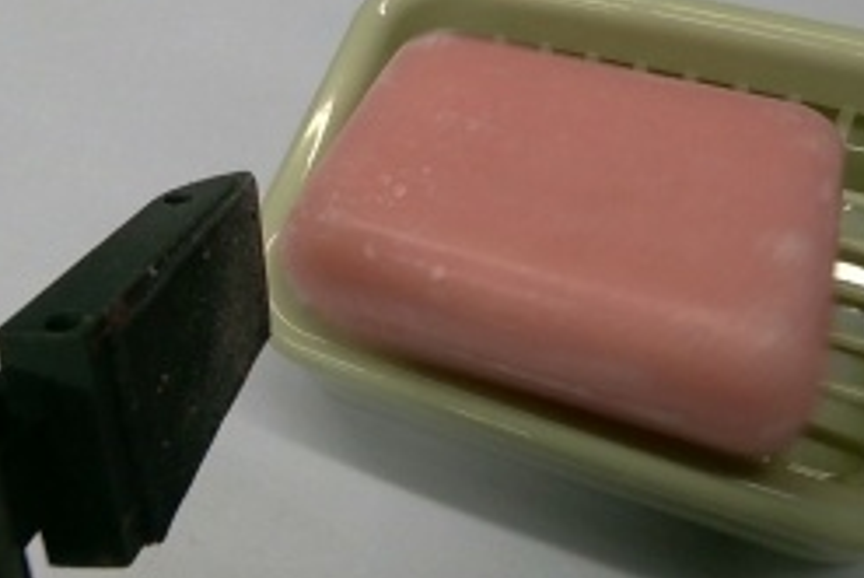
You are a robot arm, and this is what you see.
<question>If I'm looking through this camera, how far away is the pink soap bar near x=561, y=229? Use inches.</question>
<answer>Its depth is about 4.4 inches.</answer>
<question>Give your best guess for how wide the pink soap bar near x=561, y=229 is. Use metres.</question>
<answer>It's about 0.052 metres across.</answer>
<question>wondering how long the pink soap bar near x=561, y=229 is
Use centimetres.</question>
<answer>7.9 centimetres.</answer>
